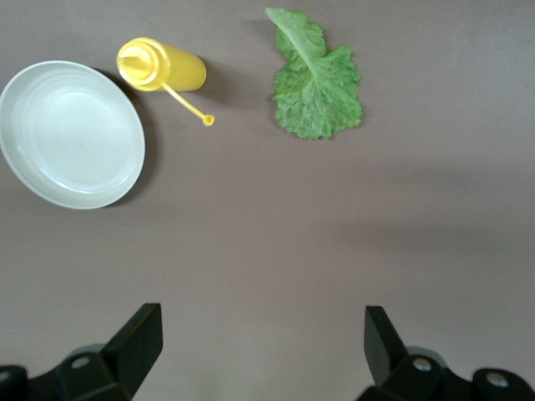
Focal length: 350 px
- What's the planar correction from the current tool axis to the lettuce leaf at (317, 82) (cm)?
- 4.9 centimeters right and 15.7 centimeters up.
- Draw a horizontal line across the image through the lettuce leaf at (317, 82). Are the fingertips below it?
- Yes.
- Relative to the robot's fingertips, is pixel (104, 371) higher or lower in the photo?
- Lower.
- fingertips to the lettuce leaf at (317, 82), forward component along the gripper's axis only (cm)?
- 28.2 centimeters.
